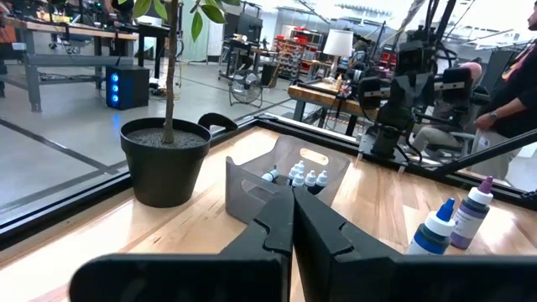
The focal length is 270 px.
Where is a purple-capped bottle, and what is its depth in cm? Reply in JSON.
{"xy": [472, 210], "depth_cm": 40.7}
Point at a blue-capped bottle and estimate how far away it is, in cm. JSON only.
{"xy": [431, 240], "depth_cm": 30.5}
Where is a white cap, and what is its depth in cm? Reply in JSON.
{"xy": [310, 177], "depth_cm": 46.7}
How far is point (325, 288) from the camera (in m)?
0.065
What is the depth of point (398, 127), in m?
0.670
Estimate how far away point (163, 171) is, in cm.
34.5
